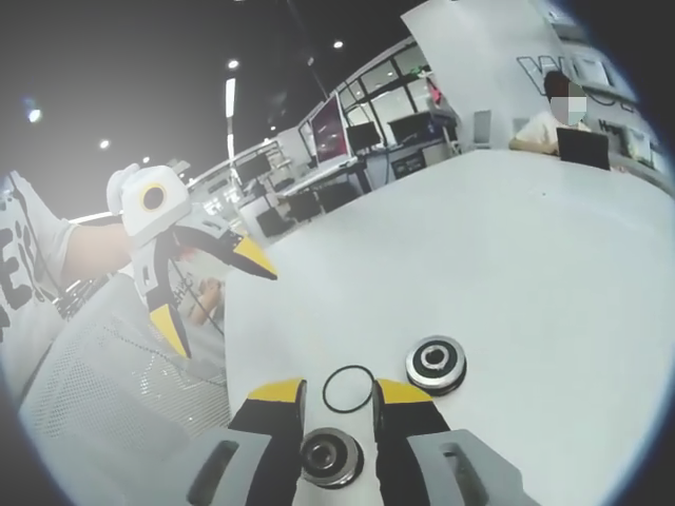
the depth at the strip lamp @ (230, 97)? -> 1990 millimeters
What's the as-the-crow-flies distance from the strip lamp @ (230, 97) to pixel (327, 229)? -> 2945 millimeters
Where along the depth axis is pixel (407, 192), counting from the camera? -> 535 millimeters
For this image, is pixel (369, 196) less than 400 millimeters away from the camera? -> Nope
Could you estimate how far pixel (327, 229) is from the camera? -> 501 millimeters
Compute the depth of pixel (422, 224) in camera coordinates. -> 349 millimeters
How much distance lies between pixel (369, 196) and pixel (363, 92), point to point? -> 3770 millimeters
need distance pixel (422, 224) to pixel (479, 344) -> 248 millimeters
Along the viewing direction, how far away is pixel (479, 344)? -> 142 millimeters
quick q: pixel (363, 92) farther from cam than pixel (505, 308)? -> Yep
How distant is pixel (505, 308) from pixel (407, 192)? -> 447 millimeters
